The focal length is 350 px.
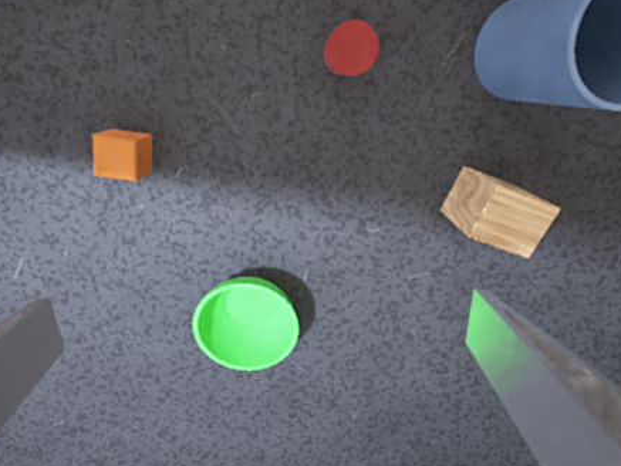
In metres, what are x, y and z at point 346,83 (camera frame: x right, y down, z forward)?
(0.026, -0.112, 0.246)

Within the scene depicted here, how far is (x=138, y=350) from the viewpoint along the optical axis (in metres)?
0.344

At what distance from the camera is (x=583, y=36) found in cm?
22.8

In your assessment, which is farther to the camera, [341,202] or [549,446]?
[341,202]

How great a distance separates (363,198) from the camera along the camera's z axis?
0.284 m

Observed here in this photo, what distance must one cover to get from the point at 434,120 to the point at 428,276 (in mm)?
136

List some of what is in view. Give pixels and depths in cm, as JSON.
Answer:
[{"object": "bowl", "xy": [246, 324], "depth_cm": 32.9}, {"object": "mug", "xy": [617, 31], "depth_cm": 20.4}, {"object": "block", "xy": [498, 212], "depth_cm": 23.7}, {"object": "cylinder", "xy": [351, 49], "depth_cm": 20.1}]

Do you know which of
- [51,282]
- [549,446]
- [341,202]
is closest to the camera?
[549,446]

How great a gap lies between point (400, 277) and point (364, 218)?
6.7cm

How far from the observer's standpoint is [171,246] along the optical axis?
298mm

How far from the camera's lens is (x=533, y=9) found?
18.3cm

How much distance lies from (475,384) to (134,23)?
0.437 meters

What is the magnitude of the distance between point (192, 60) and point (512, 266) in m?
0.312

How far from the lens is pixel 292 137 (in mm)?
261

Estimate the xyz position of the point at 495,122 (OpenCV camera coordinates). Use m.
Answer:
(0.140, -0.086, 0.262)

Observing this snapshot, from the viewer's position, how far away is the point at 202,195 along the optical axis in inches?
10.99

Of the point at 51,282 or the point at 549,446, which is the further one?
the point at 51,282

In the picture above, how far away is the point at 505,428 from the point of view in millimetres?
399
